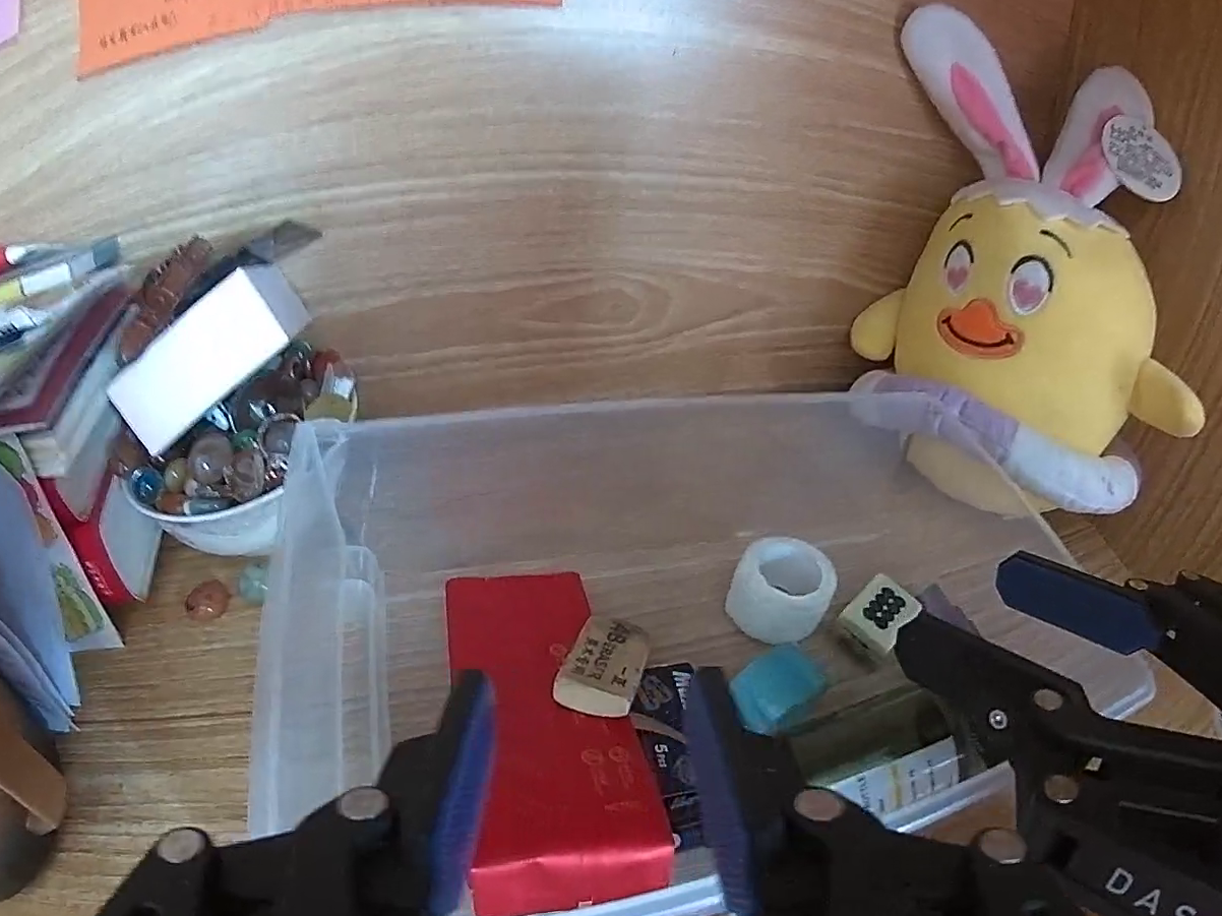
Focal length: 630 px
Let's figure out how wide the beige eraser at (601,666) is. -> 0.025 m
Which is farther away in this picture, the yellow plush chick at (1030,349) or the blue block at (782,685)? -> the yellow plush chick
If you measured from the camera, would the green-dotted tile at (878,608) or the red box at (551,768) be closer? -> the red box
